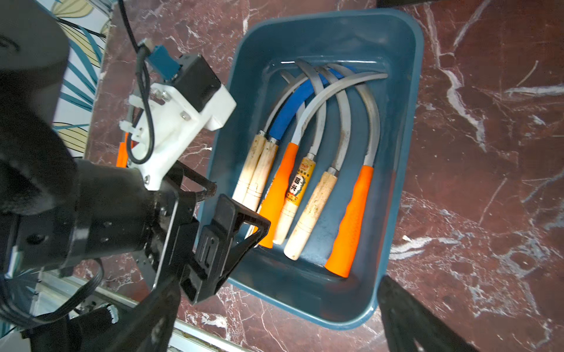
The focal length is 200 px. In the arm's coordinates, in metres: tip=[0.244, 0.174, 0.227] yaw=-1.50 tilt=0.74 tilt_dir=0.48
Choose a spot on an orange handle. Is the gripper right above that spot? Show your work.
Orange handle: at (339, 263)
Going straight down, the gripper lands at: (327, 239)
Error right in the picture ≈ 0.017 m
Error up in the picture ≈ -0.026 m
Picture right, in the arm's axes = (cos(yaw), sin(yaw)) = (cos(-1.50), sin(-1.50)) = (0.071, -0.997)
Picture up, in the arm's axes = (-sin(yaw), cos(yaw)) = (0.997, 0.071)
Move = error right × picture right + error up × picture up = 0.017 × (0.071, -0.997) + (-0.026) × (0.997, 0.071) = (-0.025, -0.019) m
Target = tip + move = (0.244, 0.174) + (-0.025, -0.019) = (0.219, 0.155) m
Length of the move = √((-0.025)² + (-0.019)²) = 0.031 m
Lined up (within 0.02 m)? 0.031 ≥ 0.02, so no
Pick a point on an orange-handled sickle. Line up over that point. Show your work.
Orange-handled sickle: at (345, 245)
Going straight down, the gripper lands at: (327, 239)
Error right in the picture ≈ 0.027 m
Error up in the picture ≈ -0.004 m
Picture right, in the arm's axes = (cos(yaw), sin(yaw)) = (cos(-1.50), sin(-1.50)) = (0.071, -0.997)
Picture up, in the arm's axes = (-sin(yaw), cos(yaw)) = (0.997, 0.071)
Move = error right × picture right + error up × picture up = 0.027 × (0.071, -0.997) + (-0.004) × (0.997, 0.071) = (-0.002, -0.027) m
Target = tip + move = (0.244, 0.174) + (-0.002, -0.027) = (0.242, 0.147) m
Length of the move = √((-0.002)² + (-0.027)²) = 0.027 m
Lined up to begin with (within 0.02 m)? 0.027 ≥ 0.02, so no
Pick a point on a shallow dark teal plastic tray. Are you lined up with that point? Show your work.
Shallow dark teal plastic tray: at (373, 39)
Going straight down, the gripper lands at: (327, 239)
Error right in the picture ≈ 0.077 m
Error up in the picture ≈ 0.257 m
Picture right, in the arm's axes = (cos(yaw), sin(yaw)) = (cos(-1.50), sin(-1.50)) = (0.071, -0.997)
Picture up, in the arm's axes = (-sin(yaw), cos(yaw)) = (0.997, 0.071)
Move = error right × picture right + error up × picture up = 0.077 × (0.071, -0.997) + 0.257 × (0.997, 0.071) = (0.262, -0.059) m
Target = tip + move = (0.244, 0.174) + (0.262, -0.059) = (0.506, 0.115) m
Length of the move = √(0.262² + (-0.059)²) = 0.269 m
Lined up (within 0.02 m)? 0.269 ≥ 0.02, so no
